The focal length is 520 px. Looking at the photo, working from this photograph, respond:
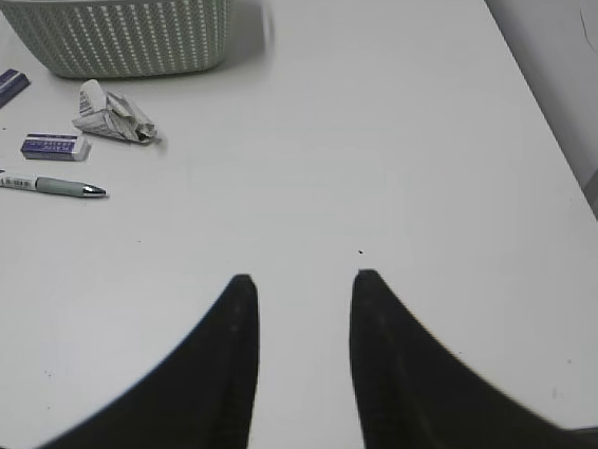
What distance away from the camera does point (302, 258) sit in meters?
0.383

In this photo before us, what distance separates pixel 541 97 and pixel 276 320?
355 millimetres

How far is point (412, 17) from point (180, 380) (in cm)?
55.0

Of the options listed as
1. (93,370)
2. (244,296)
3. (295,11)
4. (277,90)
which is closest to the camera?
(244,296)

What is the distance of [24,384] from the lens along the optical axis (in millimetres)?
336

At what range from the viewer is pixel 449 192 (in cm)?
41.5

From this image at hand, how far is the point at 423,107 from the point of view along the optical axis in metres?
0.471

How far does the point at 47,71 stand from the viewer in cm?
50.4

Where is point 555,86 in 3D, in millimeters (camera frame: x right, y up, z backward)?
(244, 132, -487)

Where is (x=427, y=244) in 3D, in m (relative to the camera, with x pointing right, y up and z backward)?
(0.096, -0.015, -0.388)

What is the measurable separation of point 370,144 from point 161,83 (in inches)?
8.21

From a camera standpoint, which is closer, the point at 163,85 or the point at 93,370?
the point at 93,370

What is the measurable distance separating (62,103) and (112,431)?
0.478 meters

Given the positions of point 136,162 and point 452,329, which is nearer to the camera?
point 452,329

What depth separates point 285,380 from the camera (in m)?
0.334

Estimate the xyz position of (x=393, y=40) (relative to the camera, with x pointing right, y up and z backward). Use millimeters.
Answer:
(97, 190, -527)

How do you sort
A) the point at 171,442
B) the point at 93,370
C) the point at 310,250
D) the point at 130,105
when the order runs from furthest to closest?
the point at 130,105, the point at 310,250, the point at 93,370, the point at 171,442

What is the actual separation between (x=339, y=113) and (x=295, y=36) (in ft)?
0.402

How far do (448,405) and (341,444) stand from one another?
265mm

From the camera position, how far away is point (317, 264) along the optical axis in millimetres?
379

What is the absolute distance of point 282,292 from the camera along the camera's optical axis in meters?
0.368

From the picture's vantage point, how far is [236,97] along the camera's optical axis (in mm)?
481

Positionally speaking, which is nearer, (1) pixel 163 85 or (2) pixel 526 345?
(2) pixel 526 345
